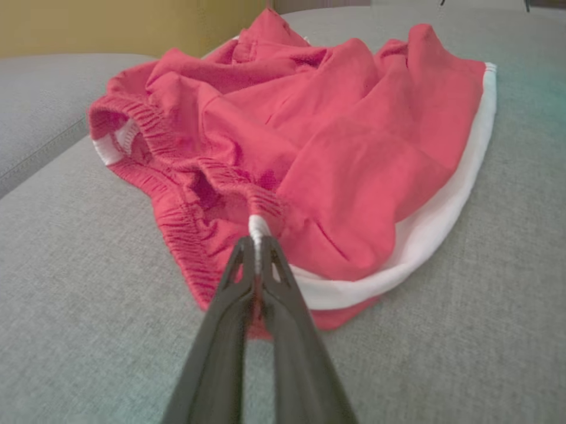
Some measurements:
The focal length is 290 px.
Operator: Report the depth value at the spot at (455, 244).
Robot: 5.5 inches
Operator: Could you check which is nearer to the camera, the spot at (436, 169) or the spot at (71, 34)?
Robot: the spot at (436, 169)
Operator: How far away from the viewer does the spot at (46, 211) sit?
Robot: 7.3 inches
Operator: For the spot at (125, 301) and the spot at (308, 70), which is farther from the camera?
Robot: the spot at (308, 70)
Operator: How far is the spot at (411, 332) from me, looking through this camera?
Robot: 4.4 inches
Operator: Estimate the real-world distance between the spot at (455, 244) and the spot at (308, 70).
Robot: 6.7 inches
